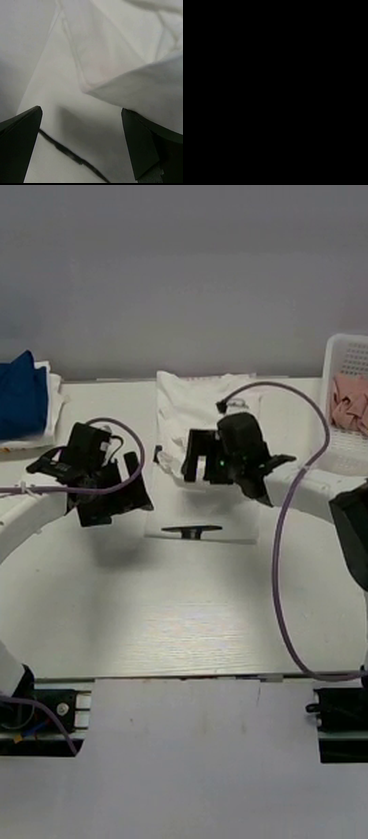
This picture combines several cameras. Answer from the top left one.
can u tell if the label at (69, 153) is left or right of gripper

left

